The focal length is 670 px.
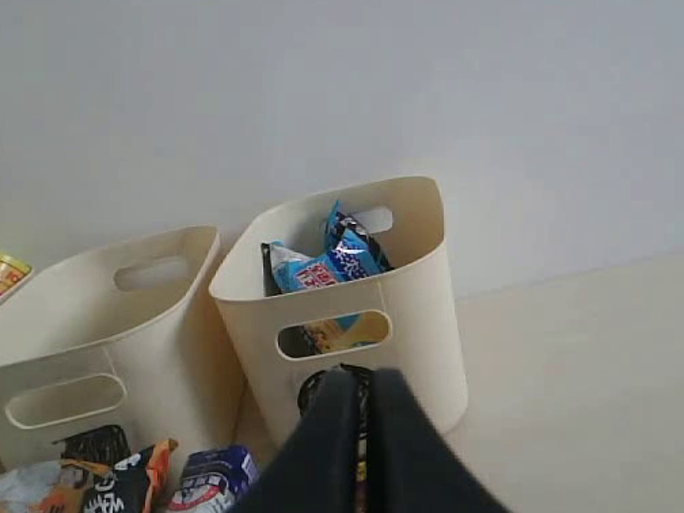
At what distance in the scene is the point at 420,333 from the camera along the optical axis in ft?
1.49

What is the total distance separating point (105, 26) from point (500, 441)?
0.48 meters

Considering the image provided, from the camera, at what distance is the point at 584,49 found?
589mm

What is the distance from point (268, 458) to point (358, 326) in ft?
0.45

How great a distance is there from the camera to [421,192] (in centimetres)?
62.0

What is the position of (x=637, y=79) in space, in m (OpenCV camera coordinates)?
(0.268, -0.161, 0.598)

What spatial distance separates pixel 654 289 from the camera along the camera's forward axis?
62.0cm

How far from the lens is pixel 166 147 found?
0.65 metres

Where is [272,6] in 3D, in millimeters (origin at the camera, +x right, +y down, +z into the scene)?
(-61, -220, 586)

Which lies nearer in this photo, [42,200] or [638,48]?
[638,48]

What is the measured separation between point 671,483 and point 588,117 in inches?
13.49

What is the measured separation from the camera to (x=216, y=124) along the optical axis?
0.64 metres

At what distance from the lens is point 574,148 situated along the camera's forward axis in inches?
24.74

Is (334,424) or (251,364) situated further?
(251,364)

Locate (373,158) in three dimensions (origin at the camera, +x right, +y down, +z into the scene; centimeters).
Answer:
(3.1, -9.6, 64.4)

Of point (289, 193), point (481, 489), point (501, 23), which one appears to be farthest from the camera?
point (289, 193)

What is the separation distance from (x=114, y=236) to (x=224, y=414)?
24.6 cm

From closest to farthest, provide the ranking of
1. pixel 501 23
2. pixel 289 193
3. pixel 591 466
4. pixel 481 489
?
pixel 481 489 → pixel 591 466 → pixel 501 23 → pixel 289 193

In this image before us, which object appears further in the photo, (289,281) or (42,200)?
(42,200)

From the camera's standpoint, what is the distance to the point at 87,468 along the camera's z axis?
46.3 centimetres

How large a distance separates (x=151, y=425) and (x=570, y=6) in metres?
0.48

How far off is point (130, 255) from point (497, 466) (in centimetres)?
41.7

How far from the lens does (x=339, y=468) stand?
84mm
